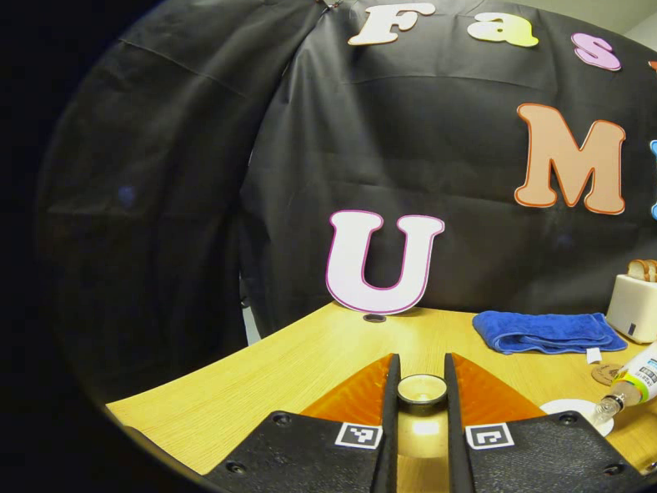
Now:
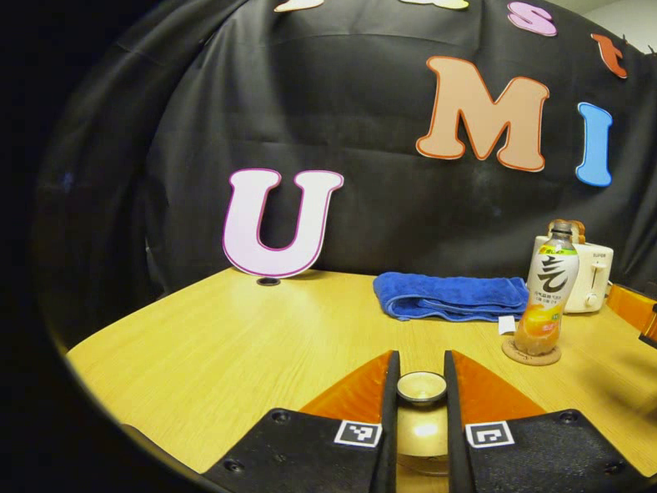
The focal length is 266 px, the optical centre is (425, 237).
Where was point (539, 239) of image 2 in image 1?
[619, 278]
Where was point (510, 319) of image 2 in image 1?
[596, 351]
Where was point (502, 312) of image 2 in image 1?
[589, 345]
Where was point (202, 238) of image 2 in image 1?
[305, 275]
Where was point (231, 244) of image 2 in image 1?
[335, 282]
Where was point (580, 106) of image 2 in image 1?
[652, 144]
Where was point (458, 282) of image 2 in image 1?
[549, 319]
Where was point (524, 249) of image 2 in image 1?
[606, 286]
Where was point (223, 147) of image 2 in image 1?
[323, 187]
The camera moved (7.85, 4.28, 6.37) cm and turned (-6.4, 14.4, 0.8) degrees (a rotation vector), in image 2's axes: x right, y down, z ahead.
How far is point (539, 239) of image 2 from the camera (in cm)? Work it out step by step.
Same point in image 1: (619, 278)
Lens distortion: too large to triangulate
Estimated depth ≈ 59.3 cm
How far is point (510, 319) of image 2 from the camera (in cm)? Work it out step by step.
Same point in image 1: (596, 351)
Lens distortion: too large to triangulate
Estimated depth ≈ 43.1 cm
